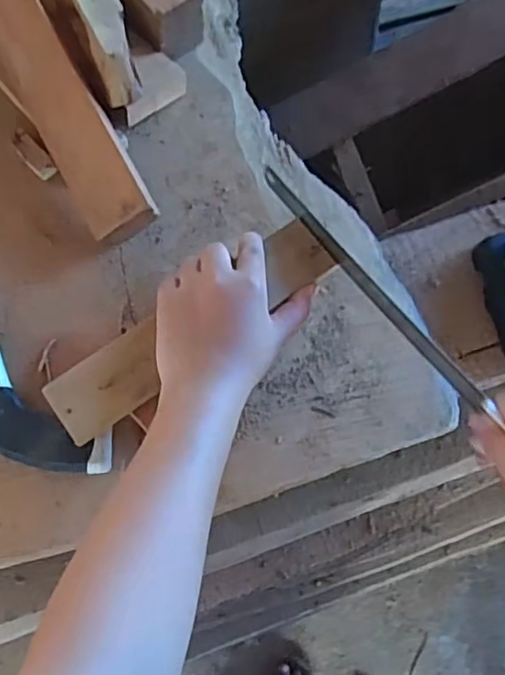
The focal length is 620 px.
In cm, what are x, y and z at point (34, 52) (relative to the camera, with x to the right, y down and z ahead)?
(-17.6, -22.5, 51.8)

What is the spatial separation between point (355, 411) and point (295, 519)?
0.15m

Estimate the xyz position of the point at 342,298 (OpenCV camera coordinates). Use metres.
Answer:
(0.069, -0.029, 0.496)

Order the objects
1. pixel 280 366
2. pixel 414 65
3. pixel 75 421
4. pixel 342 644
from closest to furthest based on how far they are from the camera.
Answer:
pixel 75 421 < pixel 280 366 < pixel 414 65 < pixel 342 644

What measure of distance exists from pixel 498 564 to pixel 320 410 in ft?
3.26

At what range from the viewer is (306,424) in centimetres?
45.8

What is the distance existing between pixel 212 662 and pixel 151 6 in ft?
3.46

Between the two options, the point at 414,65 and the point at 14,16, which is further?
the point at 414,65

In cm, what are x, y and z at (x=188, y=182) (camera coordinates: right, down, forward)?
(-5.5, -12.8, 53.9)

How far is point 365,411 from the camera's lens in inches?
18.17

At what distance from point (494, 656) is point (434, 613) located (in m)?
0.14

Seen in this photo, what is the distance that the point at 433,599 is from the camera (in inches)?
48.36

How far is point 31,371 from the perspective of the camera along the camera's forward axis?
1.546 ft

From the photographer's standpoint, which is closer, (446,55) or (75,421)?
(75,421)

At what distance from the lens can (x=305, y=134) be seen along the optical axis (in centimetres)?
68.8

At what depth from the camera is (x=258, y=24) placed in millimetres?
779

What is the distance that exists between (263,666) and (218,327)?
0.98m

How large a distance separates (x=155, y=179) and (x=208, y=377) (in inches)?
8.87

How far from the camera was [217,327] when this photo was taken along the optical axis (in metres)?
0.40

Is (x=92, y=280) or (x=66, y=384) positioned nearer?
(x=66, y=384)

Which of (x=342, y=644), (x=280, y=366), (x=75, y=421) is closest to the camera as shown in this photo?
(x=75, y=421)

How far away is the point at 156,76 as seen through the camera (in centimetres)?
55.2

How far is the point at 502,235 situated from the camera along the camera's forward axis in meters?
0.51
